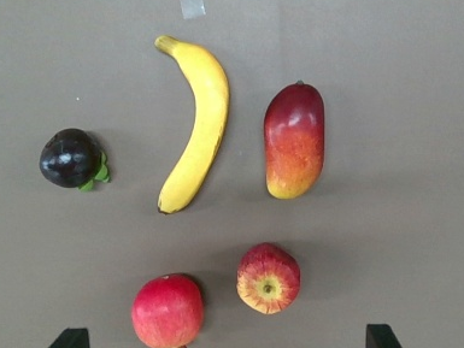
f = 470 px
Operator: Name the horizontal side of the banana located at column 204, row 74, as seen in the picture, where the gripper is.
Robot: Right.
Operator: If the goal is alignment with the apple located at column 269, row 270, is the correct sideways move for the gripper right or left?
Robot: Right.
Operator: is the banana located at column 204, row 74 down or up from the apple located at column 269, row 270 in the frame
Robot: Up.
